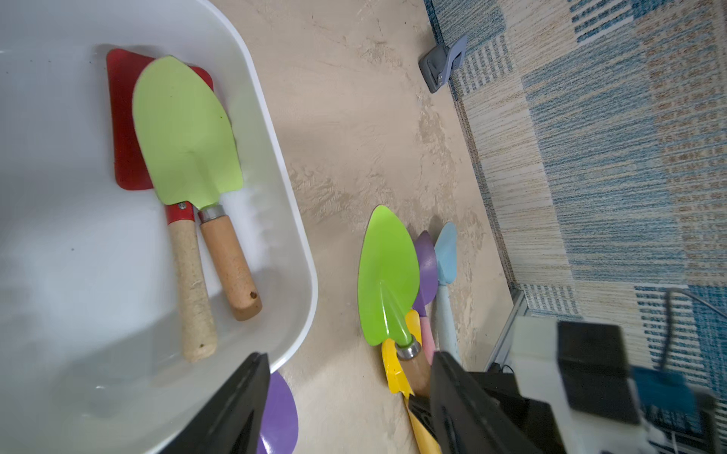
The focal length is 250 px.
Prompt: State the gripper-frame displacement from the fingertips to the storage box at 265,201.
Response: left 0.073 m, up 0.003 m, forward 0.140 m

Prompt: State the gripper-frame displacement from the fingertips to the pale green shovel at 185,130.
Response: left 0.121 m, up 0.059 m, forward 0.131 m

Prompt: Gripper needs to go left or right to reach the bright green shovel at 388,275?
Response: right

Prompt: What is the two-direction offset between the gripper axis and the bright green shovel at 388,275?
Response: right 0.029 m, down 0.039 m

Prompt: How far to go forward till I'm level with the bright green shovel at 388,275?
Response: 0.099 m

